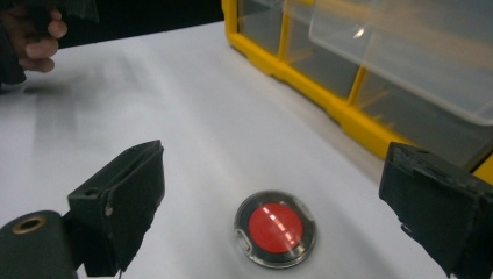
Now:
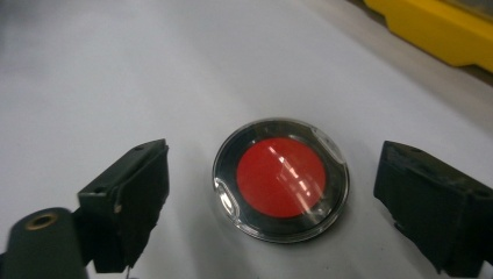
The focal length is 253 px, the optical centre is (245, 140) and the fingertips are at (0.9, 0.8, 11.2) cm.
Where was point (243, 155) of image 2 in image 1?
[253, 213]
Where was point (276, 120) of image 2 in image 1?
[272, 191]
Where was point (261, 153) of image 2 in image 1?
[263, 213]
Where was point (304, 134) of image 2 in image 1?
[289, 201]
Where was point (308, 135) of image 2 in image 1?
[291, 202]
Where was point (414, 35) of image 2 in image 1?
[357, 137]
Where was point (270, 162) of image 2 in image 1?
[269, 218]
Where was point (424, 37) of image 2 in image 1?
[363, 139]
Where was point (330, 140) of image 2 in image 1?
[305, 205]
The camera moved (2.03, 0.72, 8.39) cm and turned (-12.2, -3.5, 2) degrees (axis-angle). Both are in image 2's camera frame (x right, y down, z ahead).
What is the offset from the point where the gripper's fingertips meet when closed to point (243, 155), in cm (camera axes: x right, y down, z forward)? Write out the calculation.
In image 1: (253, 213)
Lens distortion: small
Corrected for the turn = (253, 213) rotated by (12.2, 3.5, -2) degrees = (270, 157)
Shift in x = 270 - 243 = 27 px
Pixels from centre = 270 - 245 = 25 px
Depth = (focal length · move right - pixels from centre · move ahead) / shift = (253 · 2.03 - 25 · 8.39) / 27 = (513.59 - 209.75) / 27 = 303.84 / 27 = 11.3 cm
Right of the camera = (x - centre x) · depth / focal length = (243 - 245) · 11.3 / 253 = -0.1 cm
Down from the camera = (y - centre y) · depth / focal length = (155 - 140) · 11.3 / 253 = 0.7 cm
Offset = (right, down, depth) - fingertips = (-0.1, 0.7, 11.3) - (0.9, 0.8, 11.2) = (-1.0, -0.1, 0.1) cm
If I closed now, would that point be between the fingertips? yes
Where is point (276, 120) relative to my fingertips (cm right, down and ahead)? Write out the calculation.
In image 1: (272, 191)
Lens distortion: small, but the shift is too small to rely on once the turn is undone
Depth ≈ 13.2 cm
Right of the camera = (x - centre x) · depth / focal length = (276 - 245) · 13.2 / 253 = 1.6 cm
Down from the camera = (y - centre y) · depth / focal length = (120 - 140) · 13.2 / 253 = -1.0 cm
Offset = (right, down, depth) - fingertips = (1.6, -1.0, 13.2) - (0.9, 0.8, 11.2) = (0.7, -1.8, 2.0) cm
If I closed now, would that point be between the fingertips? no
